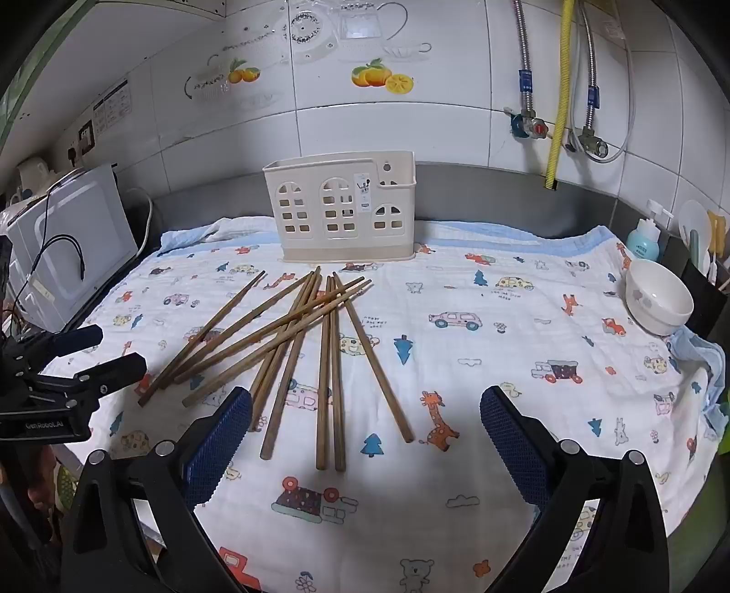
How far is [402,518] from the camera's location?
141mm

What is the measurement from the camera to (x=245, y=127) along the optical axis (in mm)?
399

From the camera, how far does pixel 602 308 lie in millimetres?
274

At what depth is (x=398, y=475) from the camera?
166mm

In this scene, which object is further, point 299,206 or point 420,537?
point 299,206

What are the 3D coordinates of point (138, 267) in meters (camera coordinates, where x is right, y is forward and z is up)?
(-0.477, 0.448, 0.091)

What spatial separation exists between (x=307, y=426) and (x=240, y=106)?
52.0 centimetres

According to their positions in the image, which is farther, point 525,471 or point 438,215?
point 438,215

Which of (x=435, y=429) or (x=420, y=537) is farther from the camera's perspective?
(x=435, y=429)

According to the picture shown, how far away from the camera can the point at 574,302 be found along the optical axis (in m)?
0.288

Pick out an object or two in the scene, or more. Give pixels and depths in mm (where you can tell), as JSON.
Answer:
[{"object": "cream plastic utensil holder", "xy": [342, 210], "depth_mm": 338}, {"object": "white appliance", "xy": [93, 221]}, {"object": "white cloth", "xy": [502, 365], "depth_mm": 232}, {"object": "white bowl", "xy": [659, 297]}, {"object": "blue soap bottle", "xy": [643, 240]}]

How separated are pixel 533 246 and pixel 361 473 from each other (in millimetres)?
437

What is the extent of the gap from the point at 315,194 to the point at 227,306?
17.4cm

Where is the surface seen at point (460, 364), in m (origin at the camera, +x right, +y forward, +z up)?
(0.086, 0.237, -0.048)

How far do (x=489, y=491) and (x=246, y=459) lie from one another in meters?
0.176

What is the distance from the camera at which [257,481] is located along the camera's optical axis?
6.40 inches

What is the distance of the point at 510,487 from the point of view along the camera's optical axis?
145 mm

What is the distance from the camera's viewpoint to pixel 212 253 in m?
0.445
